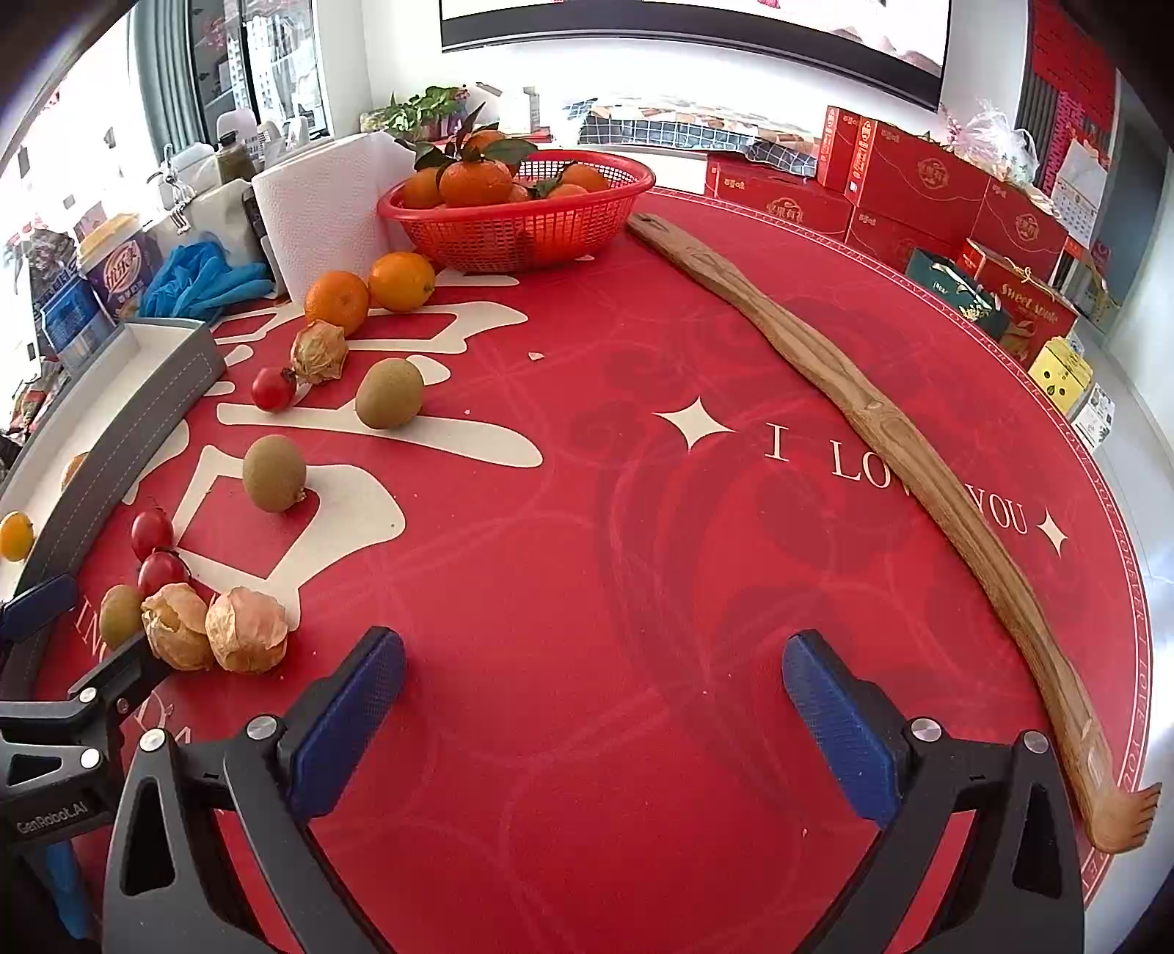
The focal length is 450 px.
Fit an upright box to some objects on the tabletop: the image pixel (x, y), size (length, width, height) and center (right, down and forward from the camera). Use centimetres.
dried physalis fruit: [247, 630], [2.4, 2.1, 2.4], [-9.4, 4.3, 9.7] cm

